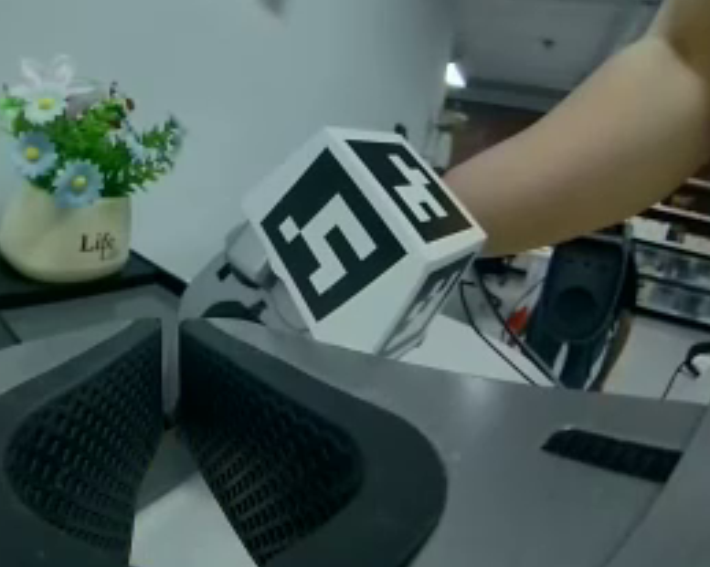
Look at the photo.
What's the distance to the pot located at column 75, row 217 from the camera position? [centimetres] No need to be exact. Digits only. 28
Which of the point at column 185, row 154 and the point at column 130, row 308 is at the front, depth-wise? point at column 130, row 308
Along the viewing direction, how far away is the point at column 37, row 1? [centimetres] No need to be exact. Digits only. 25
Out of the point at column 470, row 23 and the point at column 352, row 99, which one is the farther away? point at column 470, row 23
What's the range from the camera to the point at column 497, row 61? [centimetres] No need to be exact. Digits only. 476
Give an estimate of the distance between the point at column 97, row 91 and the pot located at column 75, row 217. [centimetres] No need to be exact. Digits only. 11
